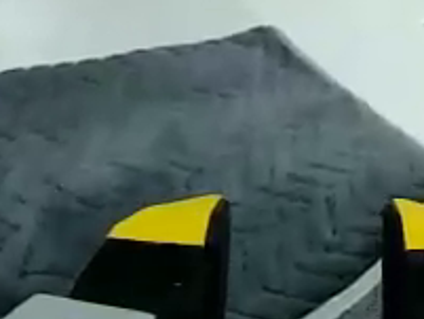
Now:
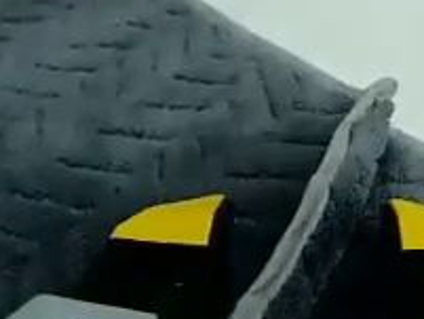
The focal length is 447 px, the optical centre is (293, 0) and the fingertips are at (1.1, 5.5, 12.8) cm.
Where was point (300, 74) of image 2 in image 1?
[412, 150]
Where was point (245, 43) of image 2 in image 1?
[379, 126]
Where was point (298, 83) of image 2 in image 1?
[415, 154]
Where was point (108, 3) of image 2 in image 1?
[295, 86]
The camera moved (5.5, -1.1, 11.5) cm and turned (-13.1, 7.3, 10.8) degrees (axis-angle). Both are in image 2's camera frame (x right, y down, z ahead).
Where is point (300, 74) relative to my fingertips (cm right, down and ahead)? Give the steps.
In image 1: (412, 150)
Lens distortion: too large to triangulate
Estimated depth ≈ 18.2 cm
Right of the camera = (x - centre x) * depth / focal length = (300 - 293) * 18.2 / 447 = 0.3 cm
Down from the camera = (y - centre y) * depth / focal length = (74 - 0) * 18.2 / 447 = 3.0 cm
From the fingertips = (right, down, depth) - fingertips = (0.3, 3.0, 18.2) - (1.1, 5.5, 12.8) = (-0.8, -2.5, 5.4) cm
Would the fingertips close on that exact spot? no
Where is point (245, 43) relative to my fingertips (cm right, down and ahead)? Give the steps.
In image 1: (379, 126)
Lens distortion: too large to triangulate
Estimated depth ≈ 19.5 cm
Right of the camera = (x - centre x) * depth / focal length = (245 - 293) * 19.5 / 447 = -2.1 cm
Down from the camera = (y - centre y) * depth / focal length = (43 - 0) * 19.5 / 447 = 1.9 cm
From the fingertips = (right, down, depth) - fingertips = (-2.1, 1.9, 19.5) - (1.1, 5.5, 12.8) = (-3.2, -3.6, 6.7) cm
Would the fingertips close on that exact spot? no
